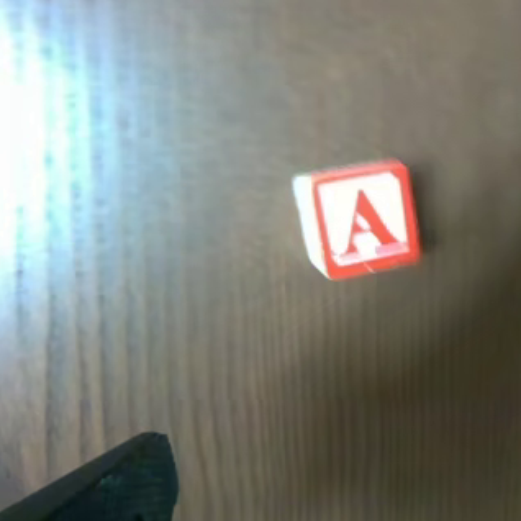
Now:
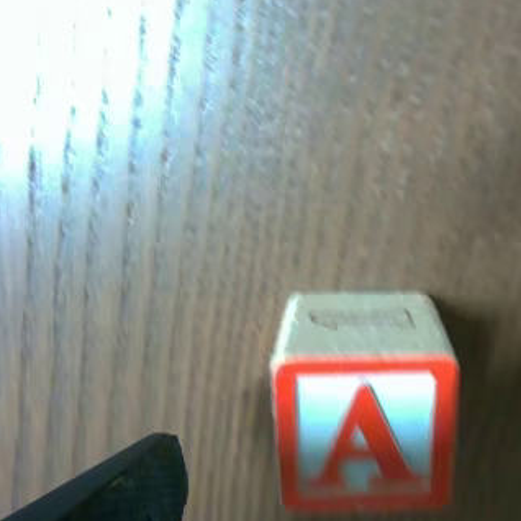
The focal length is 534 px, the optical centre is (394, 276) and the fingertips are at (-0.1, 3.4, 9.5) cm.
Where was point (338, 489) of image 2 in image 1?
[356, 256]
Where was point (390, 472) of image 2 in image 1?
[384, 241]
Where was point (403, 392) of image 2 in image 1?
[381, 188]
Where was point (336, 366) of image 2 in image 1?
[339, 176]
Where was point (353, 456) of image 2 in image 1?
[360, 234]
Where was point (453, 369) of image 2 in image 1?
[405, 172]
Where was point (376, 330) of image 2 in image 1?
[354, 166]
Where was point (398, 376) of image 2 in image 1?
[377, 177]
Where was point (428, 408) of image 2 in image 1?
[397, 197]
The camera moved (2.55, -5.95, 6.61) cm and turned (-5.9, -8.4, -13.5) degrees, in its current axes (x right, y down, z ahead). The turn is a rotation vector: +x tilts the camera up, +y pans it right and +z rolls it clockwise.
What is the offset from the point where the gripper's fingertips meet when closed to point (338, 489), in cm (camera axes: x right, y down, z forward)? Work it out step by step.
Match in image 1: (356, 256)
Lens distortion: small
Corrected for the turn = (356, 256) rotated by (5.9, 8.4, 13.5) degrees = (446, 202)
Parallax in y = 202 - 489 = -287 px
Pixels from centre = 202 - 276 = -74 px
Depth = (focal length × move down - pixels from centre × move ahead) / parallax = (534 × (-5.95) - (-74) × 6.61) / (-287) = (-3177.3 - (-489.14)) / (-287) = -2688.16 / (-287) = 9.4 cm
Right of the camera = (x - centre x) × depth / focal length = (338 - 394) × 9.4 / 534 = -1.0 cm
Down from the camera = (y - centre y) × depth / focal length = (489 - 276) × 9.4 / 534 = 3.7 cm
Offset = (right, down, depth) - fingertips = (-1.0, 3.7, 9.4) - (-0.1, 3.4, 9.5) = (-0.9, 0.3, -0.1) cm
Would the fingertips close on that exact spot? yes
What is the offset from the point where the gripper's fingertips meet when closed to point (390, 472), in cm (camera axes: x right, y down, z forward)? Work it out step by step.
Match in image 1: (384, 241)
Lens distortion: small
Corrected for the turn = (384, 241) rotated by (5.9, 8.4, 13.5) degrees = (478, 193)
Parallax in y = 193 - 472 = -279 px
Pixels from centre = 193 - 276 = -83 px
Depth = (focal length × move down - pixels from centre × move ahead) / parallax = (534 × (-5.95) - (-83) × 6.61) / (-279) = (-3177.3 - (-548.63)) / (-279) = -2628.67 / (-279) = 9.4 cm
Right of the camera = (x - centre x) × depth / focal length = (390 - 394) × 9.4 / 534 = -0.1 cm
Down from the camera = (y - centre y) × depth / focal length = (472 - 276) × 9.4 / 534 = 3.5 cm
Offset = (right, down, depth) - fingertips = (-0.1, 3.5, 9.4) - (-0.1, 3.4, 9.5) = (0.0, 0.1, -0.1) cm
Would the fingertips close on that exact spot? yes
